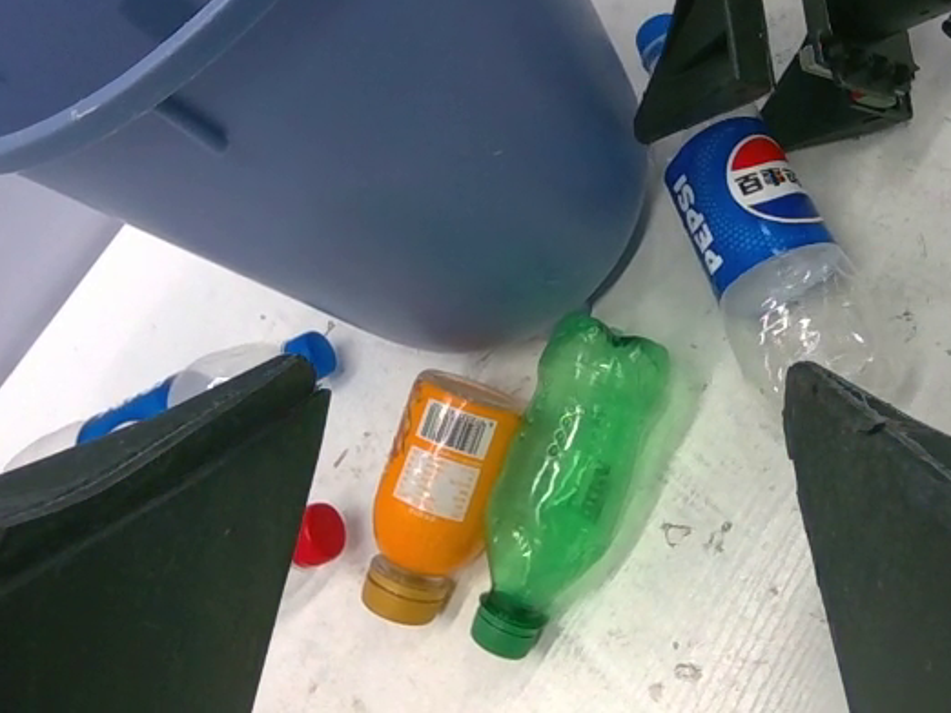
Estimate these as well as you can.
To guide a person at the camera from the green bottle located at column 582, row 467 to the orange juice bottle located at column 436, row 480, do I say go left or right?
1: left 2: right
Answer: 1
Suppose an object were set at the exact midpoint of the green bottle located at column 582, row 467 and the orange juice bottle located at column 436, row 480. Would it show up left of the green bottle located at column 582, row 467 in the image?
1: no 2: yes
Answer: 2
